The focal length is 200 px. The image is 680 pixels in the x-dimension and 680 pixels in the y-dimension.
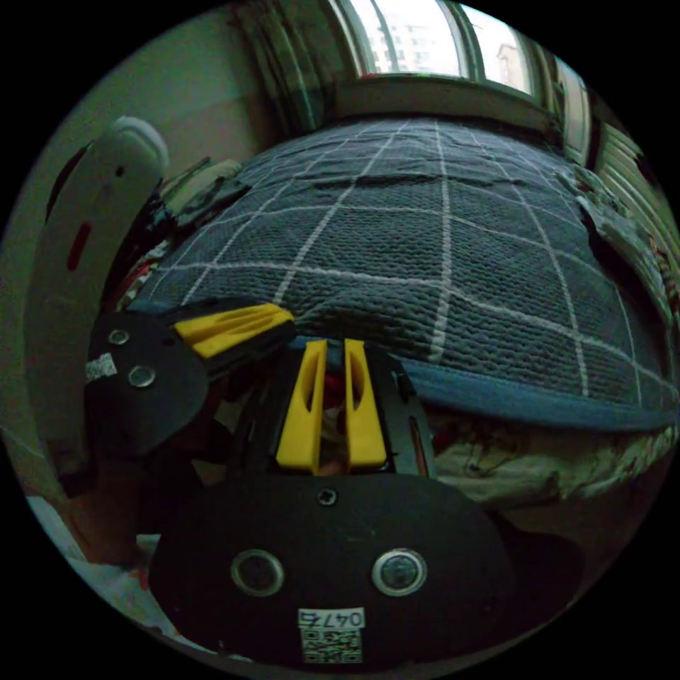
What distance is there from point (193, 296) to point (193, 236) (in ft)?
1.316

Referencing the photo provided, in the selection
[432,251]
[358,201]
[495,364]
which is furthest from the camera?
[358,201]

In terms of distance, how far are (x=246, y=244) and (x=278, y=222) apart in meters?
0.095

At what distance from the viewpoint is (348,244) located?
0.329 metres

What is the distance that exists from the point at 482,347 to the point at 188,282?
23.22 inches

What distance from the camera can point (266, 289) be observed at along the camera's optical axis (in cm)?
31.4

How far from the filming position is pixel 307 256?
332mm

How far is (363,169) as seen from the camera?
1.583ft

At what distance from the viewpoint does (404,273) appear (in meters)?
0.273

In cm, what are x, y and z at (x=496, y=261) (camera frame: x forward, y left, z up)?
(25.4, -26.0, 14.0)

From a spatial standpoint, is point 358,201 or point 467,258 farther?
point 358,201

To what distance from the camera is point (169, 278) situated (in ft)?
1.434

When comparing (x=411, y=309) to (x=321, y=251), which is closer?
(x=411, y=309)

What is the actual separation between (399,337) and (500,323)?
0.145 metres

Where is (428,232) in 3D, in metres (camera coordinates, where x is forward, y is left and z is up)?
(0.303, -0.158, 0.200)

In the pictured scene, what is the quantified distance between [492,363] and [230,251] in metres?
0.541

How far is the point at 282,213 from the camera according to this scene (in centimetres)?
43.2

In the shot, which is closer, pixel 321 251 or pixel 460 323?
pixel 460 323

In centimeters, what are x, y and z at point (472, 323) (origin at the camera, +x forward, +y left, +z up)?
(22.2, -17.0, 2.8)

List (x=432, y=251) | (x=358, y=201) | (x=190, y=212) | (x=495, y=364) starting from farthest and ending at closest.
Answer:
1. (x=190, y=212)
2. (x=358, y=201)
3. (x=432, y=251)
4. (x=495, y=364)

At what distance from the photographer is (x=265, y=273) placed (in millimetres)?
333

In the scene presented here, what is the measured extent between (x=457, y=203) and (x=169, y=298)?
726mm

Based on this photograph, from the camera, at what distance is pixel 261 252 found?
0.367 m
